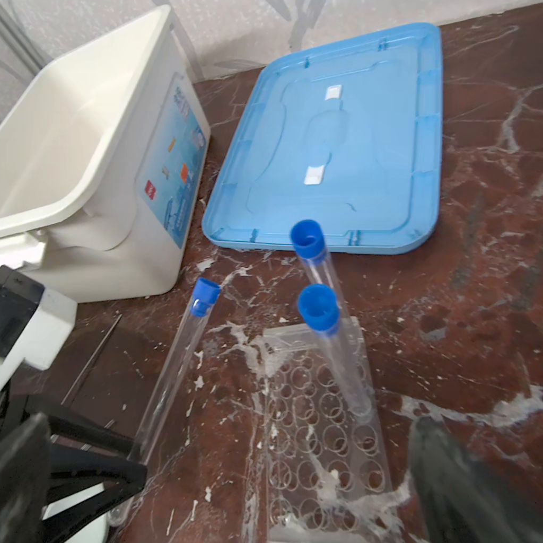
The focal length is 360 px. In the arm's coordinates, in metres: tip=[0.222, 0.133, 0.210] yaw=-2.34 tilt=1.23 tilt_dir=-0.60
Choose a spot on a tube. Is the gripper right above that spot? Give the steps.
Tube: pixel (317, 299)
Spot straight below the gripper: (355, 509)
Offset right in the picture ≈ 0.026 m, after correcting for the viewing angle (in raw pixels, the point is left of the landing spot)
Offset up in the picture ≈ 0.054 m
Picture right, in the arm's axes = (cos(yaw), sin(yaw)) = (cos(-2.34), sin(-2.34)) = (-0.696, -0.718)
Picture up, in the arm's axes = (-sin(yaw), cos(yaw)) = (0.718, -0.696)
Move = offset right × picture right + offset up × picture up = 0.026 × (-0.696, -0.718) + 0.054 × (0.718, -0.696) = (0.021, -0.056) m
Goal = tip + move = (0.222, 0.133) + (0.021, -0.056) = (0.243, 0.077) m
Length of the move = √(0.021² + (-0.056)²) = 0.060 m
Lined up (within 0.02 m)? 0.060 ≥ 0.02, so no
